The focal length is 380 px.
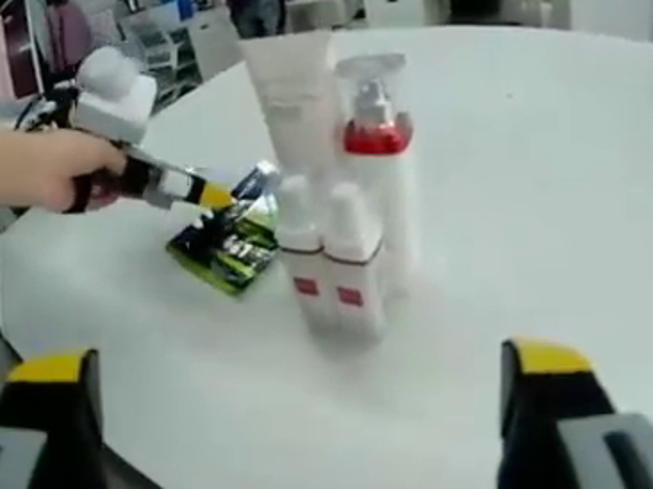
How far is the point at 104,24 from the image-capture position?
2.919m

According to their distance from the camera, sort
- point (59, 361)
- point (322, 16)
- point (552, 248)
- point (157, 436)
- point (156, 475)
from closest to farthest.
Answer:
point (59, 361)
point (156, 475)
point (157, 436)
point (552, 248)
point (322, 16)

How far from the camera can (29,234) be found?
0.439 meters

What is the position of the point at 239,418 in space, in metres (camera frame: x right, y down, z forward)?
(-0.053, 0.114, 0.219)

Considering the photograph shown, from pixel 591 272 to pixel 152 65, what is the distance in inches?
153.00

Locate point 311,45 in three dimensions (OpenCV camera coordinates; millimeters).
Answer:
(-7, -109, 186)

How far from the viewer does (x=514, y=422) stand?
0.076 m

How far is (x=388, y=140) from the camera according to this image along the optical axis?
0.199 metres

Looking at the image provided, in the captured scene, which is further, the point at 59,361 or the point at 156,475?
the point at 156,475

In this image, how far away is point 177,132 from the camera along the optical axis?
0.614m

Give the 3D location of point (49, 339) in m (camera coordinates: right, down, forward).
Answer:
(-0.262, 0.105, 0.281)

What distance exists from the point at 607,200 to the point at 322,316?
29.7cm

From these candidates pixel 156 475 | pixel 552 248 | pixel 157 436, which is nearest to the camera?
pixel 156 475

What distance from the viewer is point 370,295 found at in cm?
21.6

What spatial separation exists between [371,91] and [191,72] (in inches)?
143.30

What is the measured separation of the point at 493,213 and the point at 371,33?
2.869ft

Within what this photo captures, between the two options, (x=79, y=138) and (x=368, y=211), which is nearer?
(x=368, y=211)

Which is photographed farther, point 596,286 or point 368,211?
point 596,286

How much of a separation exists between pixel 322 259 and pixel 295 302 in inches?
3.54

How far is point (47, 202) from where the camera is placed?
23.9 centimetres

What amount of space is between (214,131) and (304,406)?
0.496 metres

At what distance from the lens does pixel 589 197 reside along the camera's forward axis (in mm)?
305

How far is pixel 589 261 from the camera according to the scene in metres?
0.253
